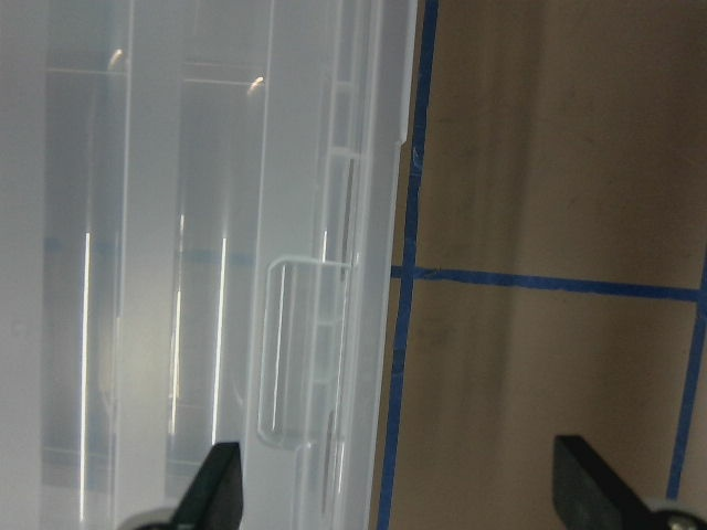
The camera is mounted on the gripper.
Q1. Say whether the spot at pixel [384, 512] is located less than 80 centimetres from the camera that shot this. (Y/N)
A1. Y

Q2. Estimate the distance from the camera to the spot at pixel [441, 260]. Roughly is fine. Write numbers in words.
A2. forty-one centimetres

Q3. What's the distance from my viewpoint to the spot at pixel [672, 80]? Roughly is fine. Write numbers in words.
A3. thirty-nine centimetres

Q4. I'm checking: the spot at pixel [484, 305] further than 100 centimetres from the camera? (Y/N)
A4. N

Q5. For this image, determine the depth of the spot at pixel [520, 92]. Roughly is fine. Write numbers in words.
A5. thirty-nine centimetres

Q6. Camera-to-spot at pixel [649, 498] range? Roughly is fine. Write numbers in words.
A6. forty-three centimetres

